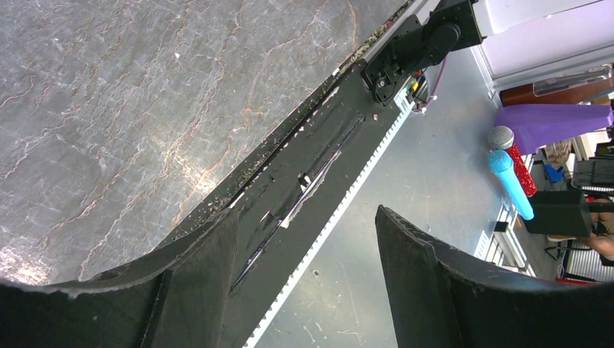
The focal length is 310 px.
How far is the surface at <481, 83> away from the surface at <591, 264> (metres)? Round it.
Looks like 3.79 metres.
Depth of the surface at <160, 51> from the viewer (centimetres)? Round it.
I'd estimate 30 centimetres.
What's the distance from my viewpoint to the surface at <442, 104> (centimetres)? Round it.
Roughly 61 centimetres.
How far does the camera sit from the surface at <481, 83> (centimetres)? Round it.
Looks like 72 centimetres.
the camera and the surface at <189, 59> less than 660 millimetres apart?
yes
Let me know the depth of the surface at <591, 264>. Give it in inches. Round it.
129 inches from the camera.
